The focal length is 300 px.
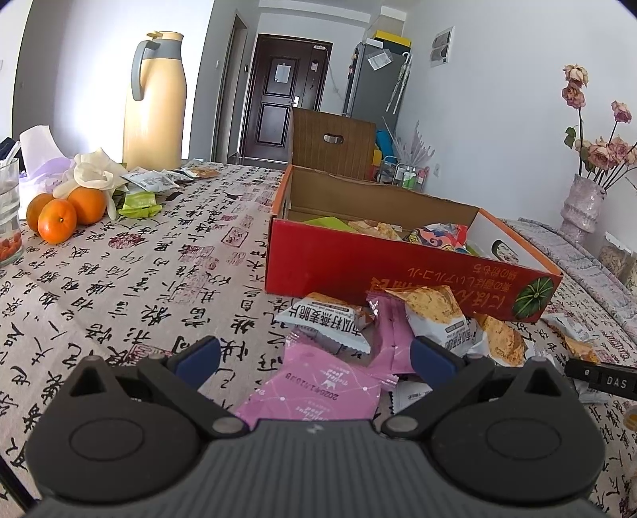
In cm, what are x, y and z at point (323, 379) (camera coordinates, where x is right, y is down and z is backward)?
(0.4, 6.3, -15.8)

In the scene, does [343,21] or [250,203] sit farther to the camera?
[343,21]

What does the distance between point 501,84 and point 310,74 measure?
3693 millimetres

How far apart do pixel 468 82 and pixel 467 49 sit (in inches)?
11.34

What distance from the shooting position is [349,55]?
12.586 feet

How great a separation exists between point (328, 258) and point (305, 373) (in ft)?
0.342

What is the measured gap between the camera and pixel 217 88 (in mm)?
2784

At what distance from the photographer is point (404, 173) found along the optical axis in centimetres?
198.9

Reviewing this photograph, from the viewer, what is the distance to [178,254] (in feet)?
0.938

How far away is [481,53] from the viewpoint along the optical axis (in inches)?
50.57

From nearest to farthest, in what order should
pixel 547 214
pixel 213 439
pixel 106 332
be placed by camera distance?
pixel 213 439, pixel 106 332, pixel 547 214

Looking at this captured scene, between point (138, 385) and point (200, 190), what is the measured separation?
0.462 meters

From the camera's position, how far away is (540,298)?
268 millimetres

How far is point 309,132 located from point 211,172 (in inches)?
28.08

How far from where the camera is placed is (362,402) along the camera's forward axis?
5.82 inches

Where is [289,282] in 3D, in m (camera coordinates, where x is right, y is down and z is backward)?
(-0.022, 0.014, -0.251)

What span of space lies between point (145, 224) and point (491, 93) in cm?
176.5

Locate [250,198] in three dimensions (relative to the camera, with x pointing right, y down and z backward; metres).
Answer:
(-0.108, -0.111, -0.475)

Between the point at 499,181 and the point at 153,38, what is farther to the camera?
the point at 499,181

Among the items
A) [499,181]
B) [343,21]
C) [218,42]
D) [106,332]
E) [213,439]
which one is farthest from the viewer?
[343,21]

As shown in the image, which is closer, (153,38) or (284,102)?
(153,38)

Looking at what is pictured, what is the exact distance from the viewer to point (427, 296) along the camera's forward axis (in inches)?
8.18

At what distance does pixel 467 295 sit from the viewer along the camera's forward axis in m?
0.261
